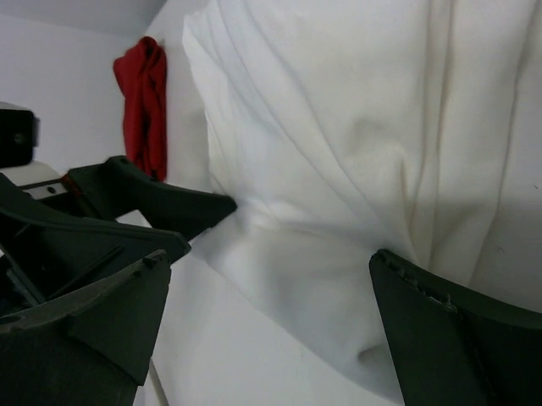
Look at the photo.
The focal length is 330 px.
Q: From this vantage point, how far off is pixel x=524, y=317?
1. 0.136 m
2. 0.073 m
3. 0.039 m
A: 2
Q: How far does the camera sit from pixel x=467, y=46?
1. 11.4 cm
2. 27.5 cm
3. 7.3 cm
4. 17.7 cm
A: 1
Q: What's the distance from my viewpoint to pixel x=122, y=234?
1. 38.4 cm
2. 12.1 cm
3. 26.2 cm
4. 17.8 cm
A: 4
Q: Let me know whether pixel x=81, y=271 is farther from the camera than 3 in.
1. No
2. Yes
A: 2
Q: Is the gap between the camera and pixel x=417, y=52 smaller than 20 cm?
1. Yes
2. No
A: 1
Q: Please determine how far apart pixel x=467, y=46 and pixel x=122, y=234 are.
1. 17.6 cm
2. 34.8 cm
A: 1
